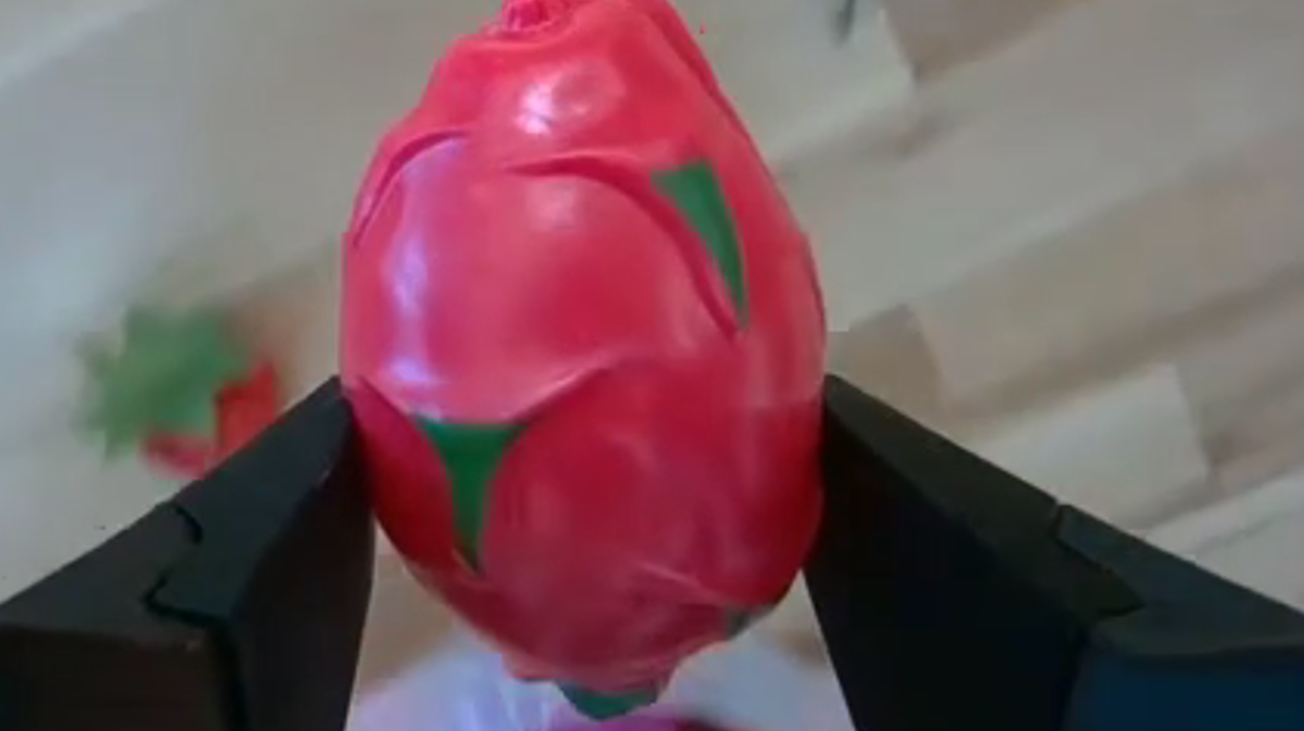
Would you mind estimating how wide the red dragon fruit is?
1.8 inches
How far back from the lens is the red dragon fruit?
3.2 inches
